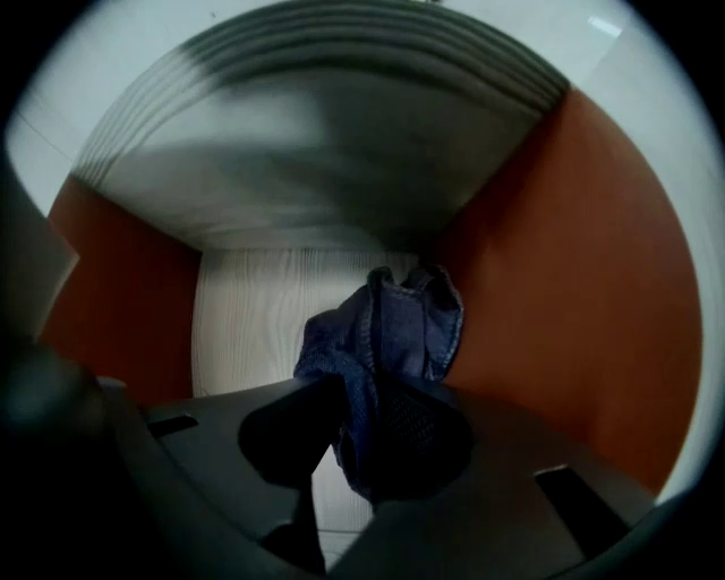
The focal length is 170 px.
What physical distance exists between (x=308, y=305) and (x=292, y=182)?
8.6 cm

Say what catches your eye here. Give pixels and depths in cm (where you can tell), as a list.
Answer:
- crumpled dark-blue fabric cloth (386, 330)
- pale back panel (249, 317): 12.1 cm

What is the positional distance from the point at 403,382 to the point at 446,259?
84 millimetres

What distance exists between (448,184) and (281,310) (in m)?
0.132

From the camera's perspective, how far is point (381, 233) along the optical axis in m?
0.109

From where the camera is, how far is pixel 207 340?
0.114 metres

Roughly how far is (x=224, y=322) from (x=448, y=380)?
17.7 centimetres

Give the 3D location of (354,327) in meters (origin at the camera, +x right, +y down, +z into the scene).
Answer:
(-0.005, 0.025, 0.102)

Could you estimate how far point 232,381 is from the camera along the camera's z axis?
0.110m

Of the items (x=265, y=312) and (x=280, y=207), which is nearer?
(x=280, y=207)

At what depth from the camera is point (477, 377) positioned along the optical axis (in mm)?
64

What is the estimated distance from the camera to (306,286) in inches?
5.06

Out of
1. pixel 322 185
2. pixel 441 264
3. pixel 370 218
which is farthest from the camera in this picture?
pixel 441 264

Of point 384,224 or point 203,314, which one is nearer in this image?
point 384,224

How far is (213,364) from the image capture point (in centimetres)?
11.1

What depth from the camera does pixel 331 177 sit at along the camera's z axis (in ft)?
0.204

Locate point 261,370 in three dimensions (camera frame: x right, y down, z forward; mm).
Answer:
(-78, 65, 114)

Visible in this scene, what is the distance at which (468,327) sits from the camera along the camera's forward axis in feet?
0.307
